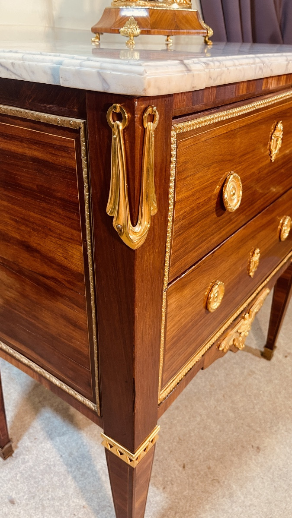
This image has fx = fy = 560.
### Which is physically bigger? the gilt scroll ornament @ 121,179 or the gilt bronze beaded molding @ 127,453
the gilt scroll ornament

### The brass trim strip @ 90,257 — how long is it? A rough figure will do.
431 millimeters

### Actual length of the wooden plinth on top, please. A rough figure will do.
208 millimeters

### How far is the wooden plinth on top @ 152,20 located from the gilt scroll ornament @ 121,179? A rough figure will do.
460 millimeters

